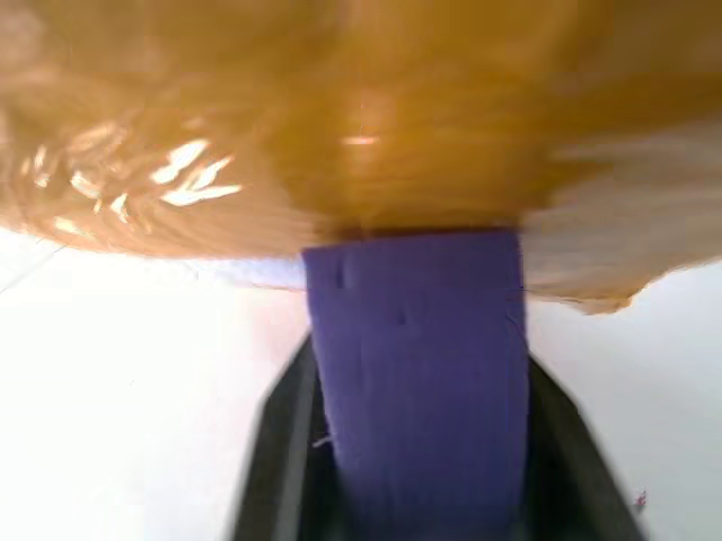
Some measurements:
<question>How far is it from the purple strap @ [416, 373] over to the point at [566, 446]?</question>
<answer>2.5 cm.</answer>
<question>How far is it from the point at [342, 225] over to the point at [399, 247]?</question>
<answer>1.1 cm.</answer>
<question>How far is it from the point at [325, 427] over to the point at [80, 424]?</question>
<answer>20.5 cm.</answer>
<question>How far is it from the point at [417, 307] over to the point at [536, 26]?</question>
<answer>3.2 cm.</answer>
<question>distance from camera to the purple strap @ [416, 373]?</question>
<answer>5.5 cm.</answer>
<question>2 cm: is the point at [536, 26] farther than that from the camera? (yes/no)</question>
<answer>Yes.</answer>
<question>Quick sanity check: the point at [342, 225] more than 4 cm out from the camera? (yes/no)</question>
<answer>Yes.</answer>
